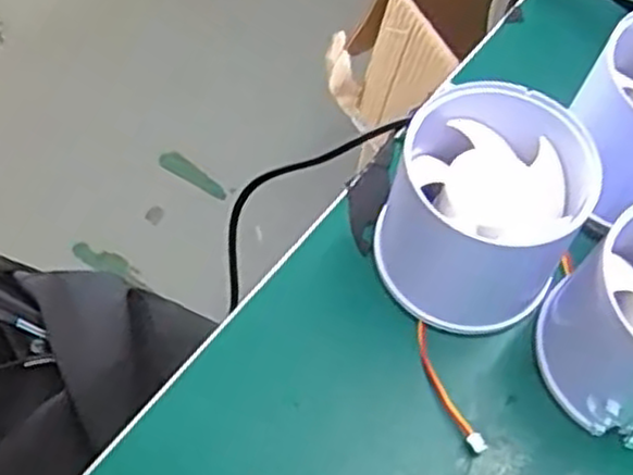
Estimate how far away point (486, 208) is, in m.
0.210
